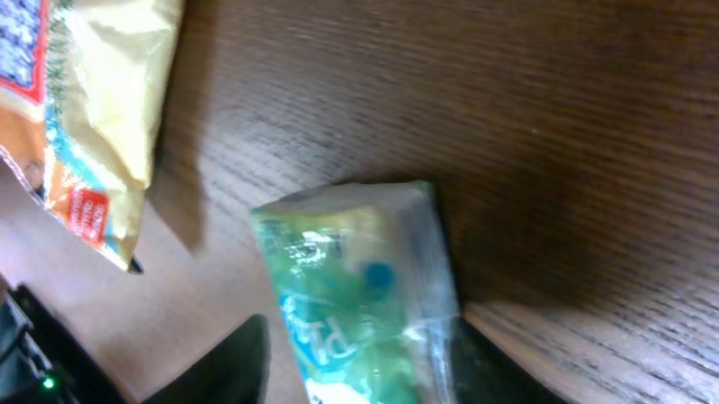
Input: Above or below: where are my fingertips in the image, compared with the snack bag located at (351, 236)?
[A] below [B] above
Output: [A]
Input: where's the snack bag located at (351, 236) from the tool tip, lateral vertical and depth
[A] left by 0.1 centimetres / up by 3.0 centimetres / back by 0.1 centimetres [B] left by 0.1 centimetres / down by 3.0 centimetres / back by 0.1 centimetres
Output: [A]
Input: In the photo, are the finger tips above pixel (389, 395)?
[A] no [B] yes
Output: [B]
